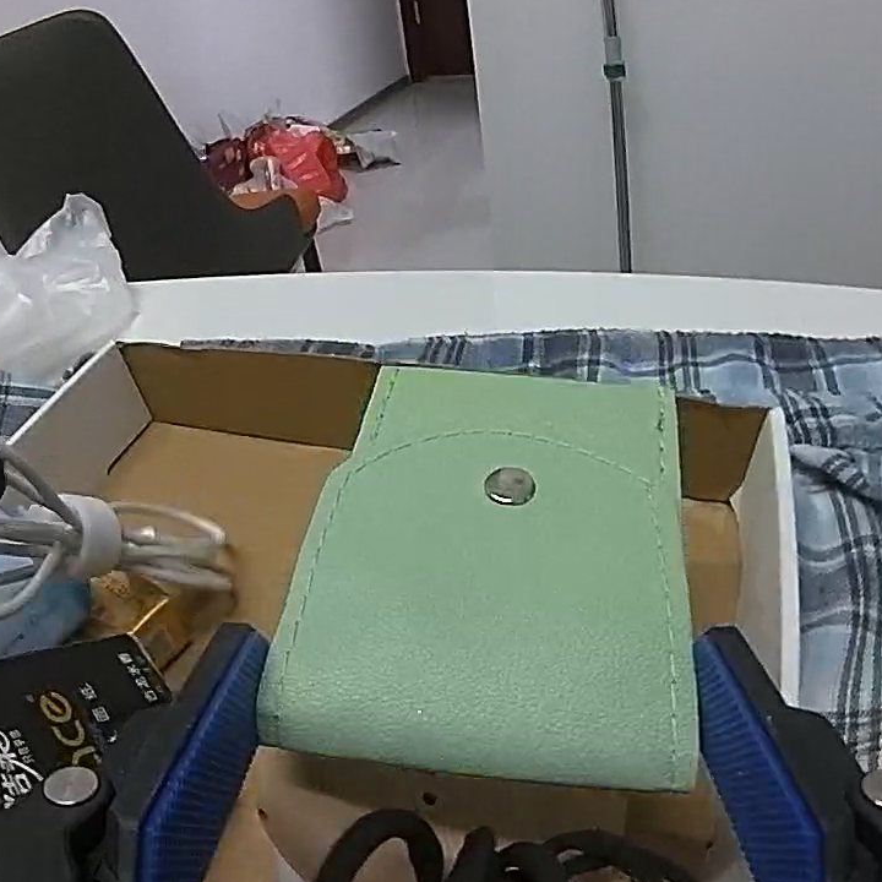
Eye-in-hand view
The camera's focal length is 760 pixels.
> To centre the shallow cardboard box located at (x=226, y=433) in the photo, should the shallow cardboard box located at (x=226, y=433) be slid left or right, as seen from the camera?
right
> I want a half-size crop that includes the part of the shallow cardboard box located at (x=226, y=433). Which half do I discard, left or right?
right
